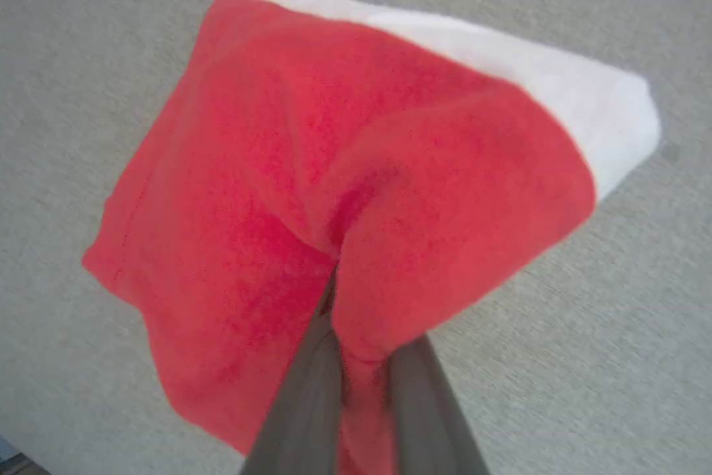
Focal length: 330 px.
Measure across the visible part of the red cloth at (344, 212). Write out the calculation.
Physical span ≈ 18.7 cm
Edge pixels: (223, 438), (430, 53)
Span in the image = √((430 − 223)² + (438 − 53)²) = 437 px
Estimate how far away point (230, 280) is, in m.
0.137
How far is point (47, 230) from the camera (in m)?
0.157
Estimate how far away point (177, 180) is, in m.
0.135
